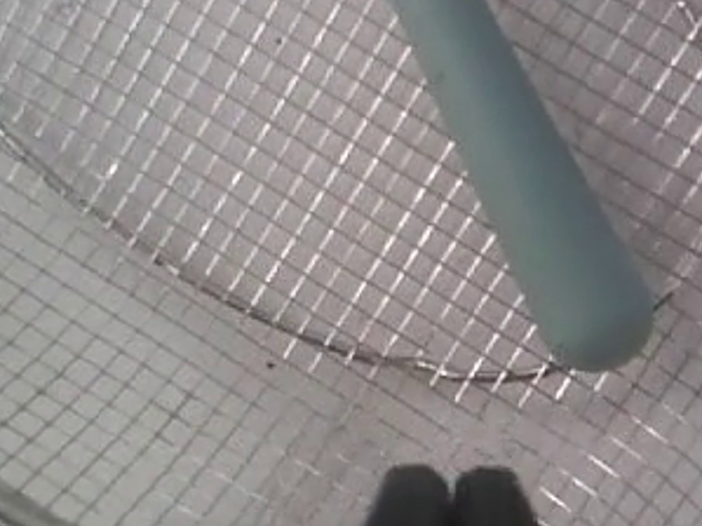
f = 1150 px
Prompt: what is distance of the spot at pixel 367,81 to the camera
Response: 26.1 centimeters

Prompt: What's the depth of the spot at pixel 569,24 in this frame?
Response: 25.1 centimeters

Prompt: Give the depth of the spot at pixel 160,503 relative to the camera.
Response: 28.3 centimeters

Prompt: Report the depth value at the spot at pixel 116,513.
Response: 28.5 centimeters

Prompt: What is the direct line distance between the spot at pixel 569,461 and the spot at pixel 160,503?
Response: 9.9 centimeters

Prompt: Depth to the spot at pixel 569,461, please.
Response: 26.1 centimeters

